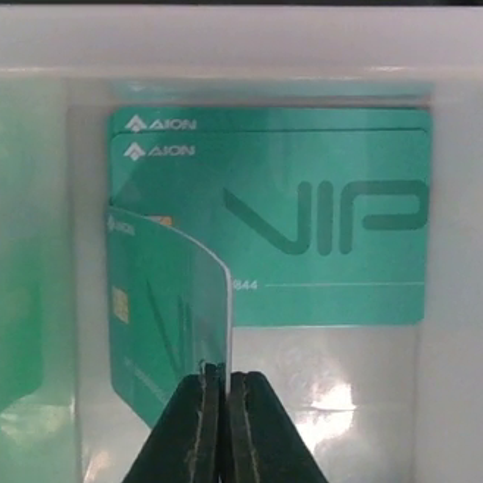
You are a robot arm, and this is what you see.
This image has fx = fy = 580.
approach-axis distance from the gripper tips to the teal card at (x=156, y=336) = 3.5 centimetres
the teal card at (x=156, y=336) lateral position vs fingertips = Left by 1.5 centimetres
